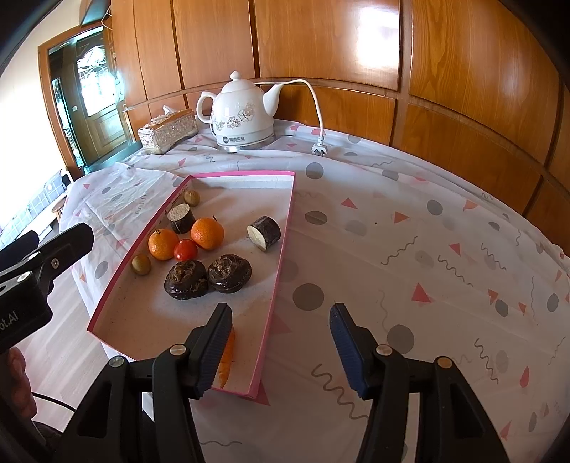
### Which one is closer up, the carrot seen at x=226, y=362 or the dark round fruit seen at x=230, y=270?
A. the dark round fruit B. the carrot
B. the carrot

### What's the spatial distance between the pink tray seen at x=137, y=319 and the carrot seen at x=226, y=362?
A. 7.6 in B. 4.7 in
B. 4.7 in

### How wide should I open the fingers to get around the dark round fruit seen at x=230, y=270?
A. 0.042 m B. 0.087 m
A. 0.042 m

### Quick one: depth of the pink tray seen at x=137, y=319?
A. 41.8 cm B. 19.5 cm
B. 19.5 cm

